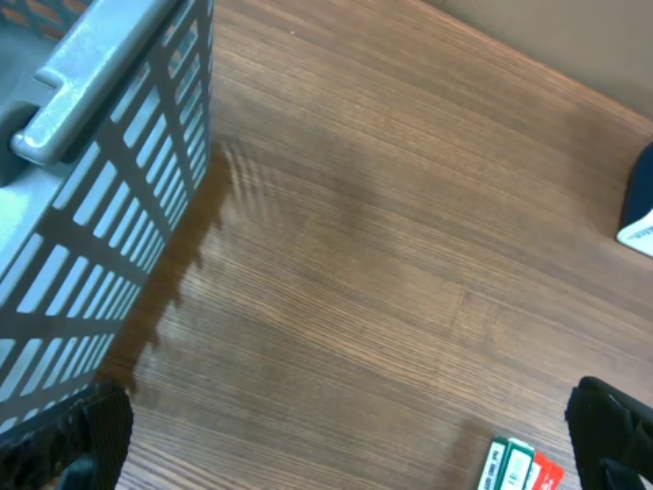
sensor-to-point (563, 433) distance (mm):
390
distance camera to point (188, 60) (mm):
209
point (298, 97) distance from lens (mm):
429
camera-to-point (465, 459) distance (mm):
374
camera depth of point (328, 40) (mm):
448
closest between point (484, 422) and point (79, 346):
point (79, 346)
